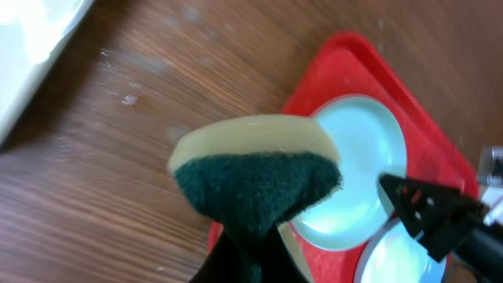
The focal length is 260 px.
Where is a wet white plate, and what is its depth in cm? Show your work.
Location: (335, 225)
Opposite edges: (338, 250), (368, 98)
Size in pixels = √((368 − 338)² + (250 − 98)²) = 155 px
True size ≈ 19.9 cm
Depth = focal length × true size / size in pixels = 260 × 19.9 / 155 = 33.4 cm
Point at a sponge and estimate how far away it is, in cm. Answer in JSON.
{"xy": [252, 165], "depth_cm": 7.7}
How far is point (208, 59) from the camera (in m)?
0.238
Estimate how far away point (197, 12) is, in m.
0.229
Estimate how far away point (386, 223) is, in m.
0.359
